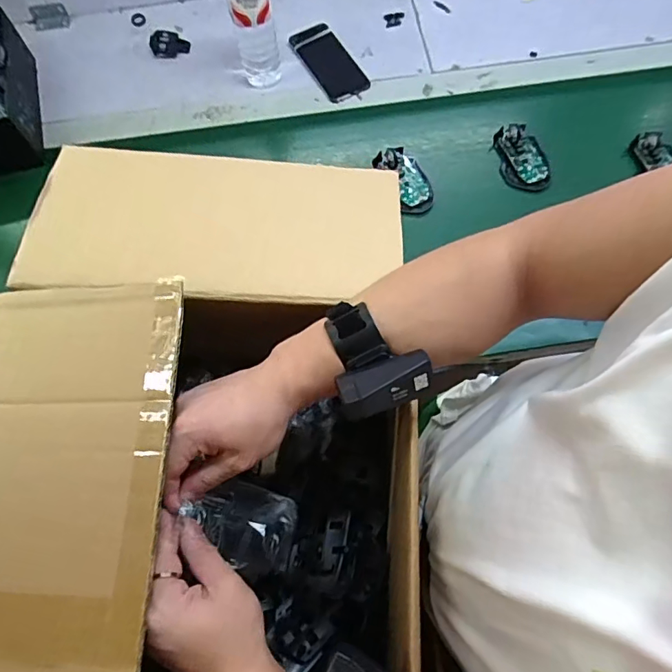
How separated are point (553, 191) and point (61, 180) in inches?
25.66

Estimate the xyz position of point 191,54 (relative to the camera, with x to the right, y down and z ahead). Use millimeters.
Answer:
(-242, -469, 881)

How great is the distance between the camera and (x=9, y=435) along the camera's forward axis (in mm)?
376

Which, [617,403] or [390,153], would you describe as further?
[390,153]

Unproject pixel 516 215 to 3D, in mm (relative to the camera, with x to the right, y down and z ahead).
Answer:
(274, -176, 743)

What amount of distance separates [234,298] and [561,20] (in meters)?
0.814

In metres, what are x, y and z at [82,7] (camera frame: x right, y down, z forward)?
(-0.445, -0.571, 0.932)

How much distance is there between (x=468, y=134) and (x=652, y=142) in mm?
272

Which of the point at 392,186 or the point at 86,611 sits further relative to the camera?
the point at 392,186

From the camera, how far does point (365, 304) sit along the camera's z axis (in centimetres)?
37.8

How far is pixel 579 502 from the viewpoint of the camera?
263mm

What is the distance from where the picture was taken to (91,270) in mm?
517

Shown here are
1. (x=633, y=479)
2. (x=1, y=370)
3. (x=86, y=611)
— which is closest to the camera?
(x=633, y=479)

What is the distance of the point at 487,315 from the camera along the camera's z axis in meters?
0.357

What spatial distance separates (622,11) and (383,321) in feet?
2.790

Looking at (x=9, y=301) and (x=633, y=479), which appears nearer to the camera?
(x=633, y=479)

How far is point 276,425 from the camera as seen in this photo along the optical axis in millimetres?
367

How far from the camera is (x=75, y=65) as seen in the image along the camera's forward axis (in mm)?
892

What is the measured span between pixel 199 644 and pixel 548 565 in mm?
230

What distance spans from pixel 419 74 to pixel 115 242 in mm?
585

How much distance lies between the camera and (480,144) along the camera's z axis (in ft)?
2.592

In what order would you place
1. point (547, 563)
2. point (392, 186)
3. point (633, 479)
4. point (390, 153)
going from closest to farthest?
point (633, 479)
point (547, 563)
point (392, 186)
point (390, 153)

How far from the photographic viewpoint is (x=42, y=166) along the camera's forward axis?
2.573 ft
